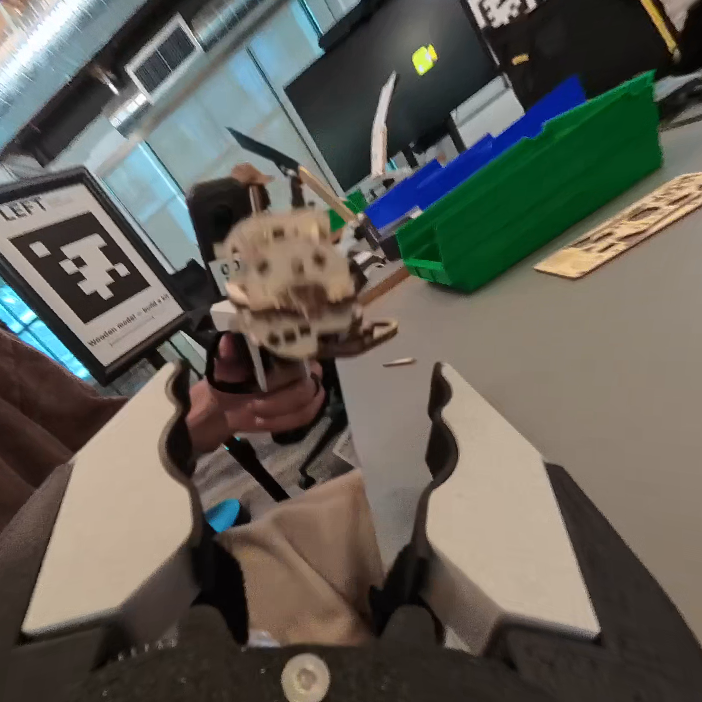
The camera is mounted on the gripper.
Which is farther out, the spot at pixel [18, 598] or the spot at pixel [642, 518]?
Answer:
the spot at pixel [642, 518]
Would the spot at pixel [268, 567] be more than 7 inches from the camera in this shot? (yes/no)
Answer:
yes
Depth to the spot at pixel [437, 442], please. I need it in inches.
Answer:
4.1 inches
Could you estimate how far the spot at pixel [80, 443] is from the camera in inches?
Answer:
14.7 inches
